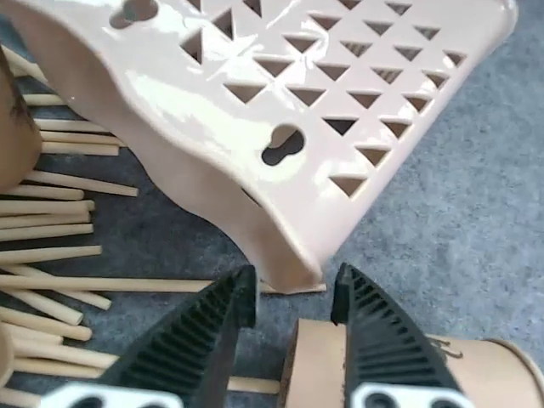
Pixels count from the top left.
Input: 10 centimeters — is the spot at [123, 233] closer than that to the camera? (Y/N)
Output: N.
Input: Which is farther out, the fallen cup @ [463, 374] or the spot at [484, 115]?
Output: spot at [484, 115]
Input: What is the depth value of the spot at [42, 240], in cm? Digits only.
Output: 18.3
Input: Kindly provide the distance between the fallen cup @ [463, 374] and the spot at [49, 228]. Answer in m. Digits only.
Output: 0.183
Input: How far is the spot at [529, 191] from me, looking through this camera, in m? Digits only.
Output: 0.225
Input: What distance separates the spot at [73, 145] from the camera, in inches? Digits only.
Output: 7.6
